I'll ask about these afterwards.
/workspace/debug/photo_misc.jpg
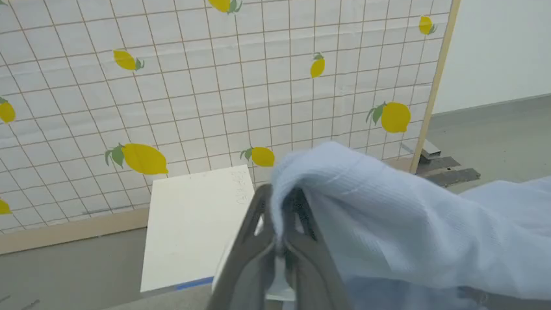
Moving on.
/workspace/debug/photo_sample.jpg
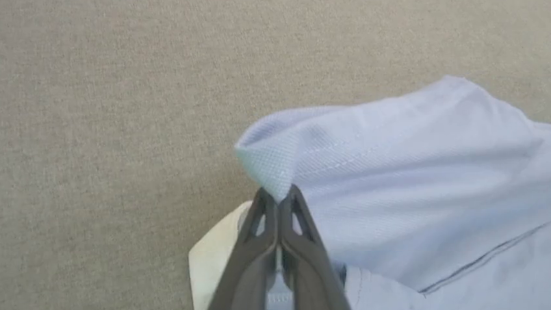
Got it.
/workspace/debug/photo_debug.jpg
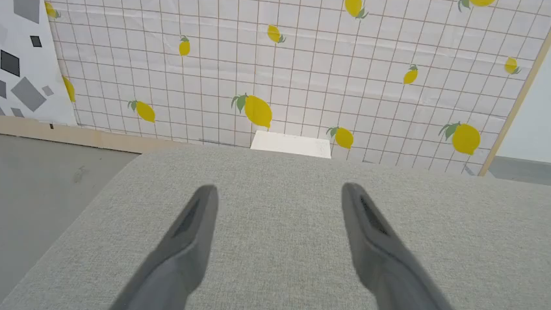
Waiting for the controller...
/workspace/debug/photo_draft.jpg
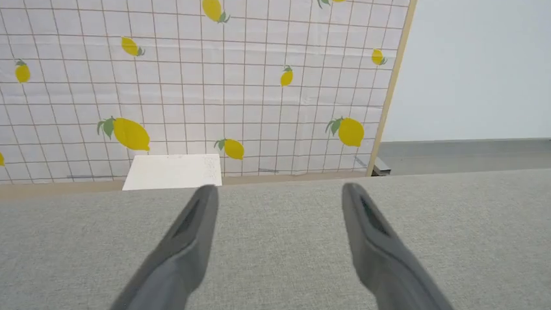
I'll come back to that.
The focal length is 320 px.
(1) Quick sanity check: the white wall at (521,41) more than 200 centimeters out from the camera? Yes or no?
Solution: no
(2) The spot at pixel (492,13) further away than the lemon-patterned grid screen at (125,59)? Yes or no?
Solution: yes
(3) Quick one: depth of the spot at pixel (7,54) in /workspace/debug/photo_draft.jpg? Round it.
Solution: roughly 64 centimeters
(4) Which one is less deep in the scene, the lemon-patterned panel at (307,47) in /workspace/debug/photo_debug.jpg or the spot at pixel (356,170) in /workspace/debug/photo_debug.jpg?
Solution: the spot at pixel (356,170) in /workspace/debug/photo_debug.jpg
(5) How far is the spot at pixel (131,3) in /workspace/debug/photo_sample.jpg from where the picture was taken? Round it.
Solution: roughly 27 centimeters
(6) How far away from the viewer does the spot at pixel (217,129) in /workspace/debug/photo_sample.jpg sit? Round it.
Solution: roughly 24 centimeters
